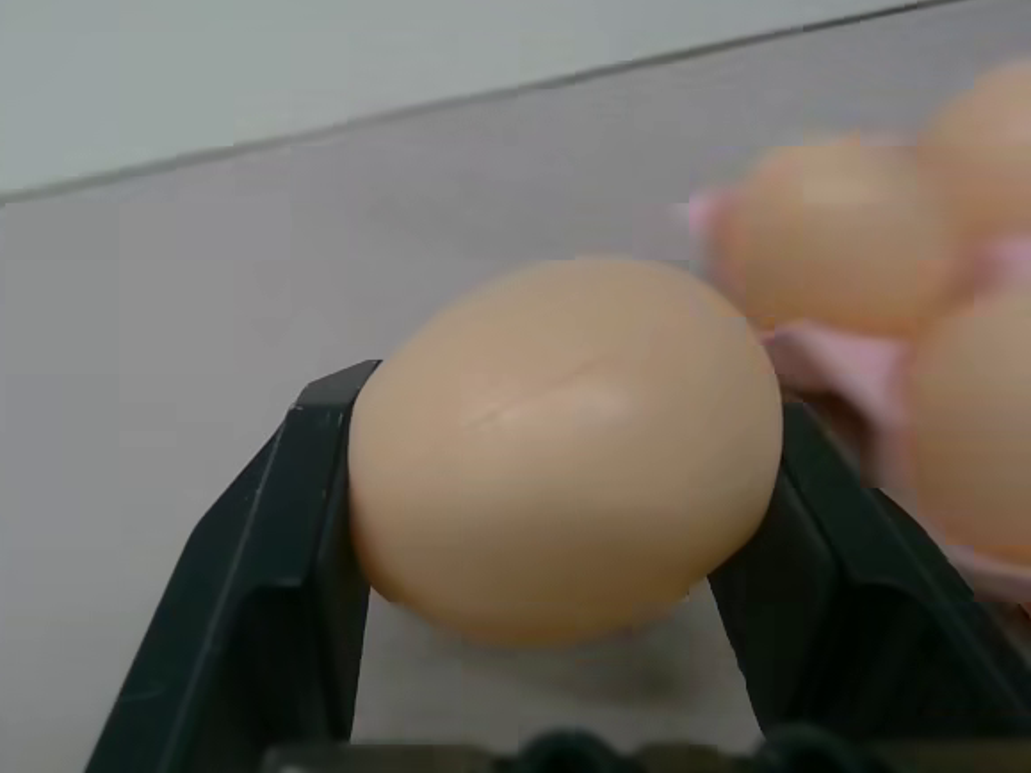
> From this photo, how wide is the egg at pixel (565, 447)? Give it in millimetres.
Approximately 43 mm.
